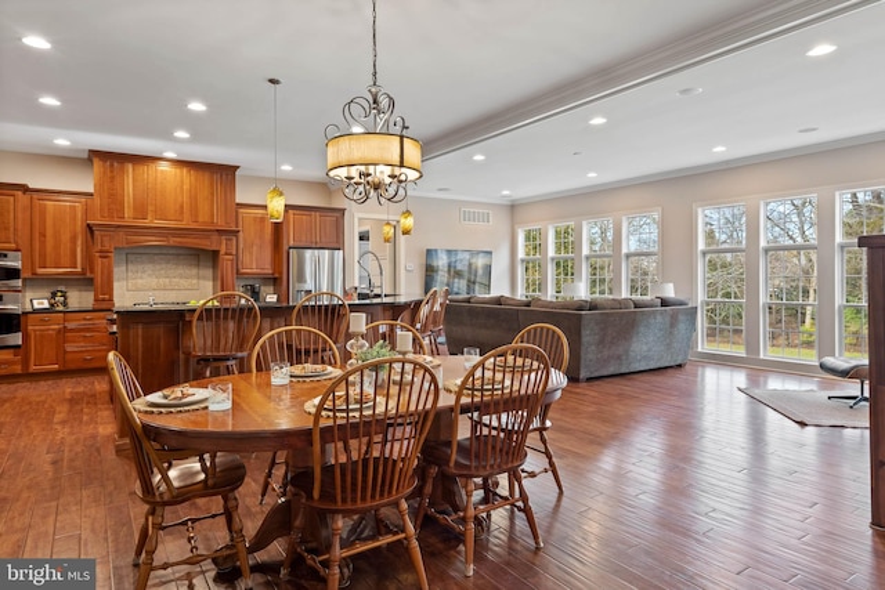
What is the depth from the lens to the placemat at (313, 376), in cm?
272.8
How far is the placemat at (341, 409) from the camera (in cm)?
209.2
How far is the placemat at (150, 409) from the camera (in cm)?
209.7
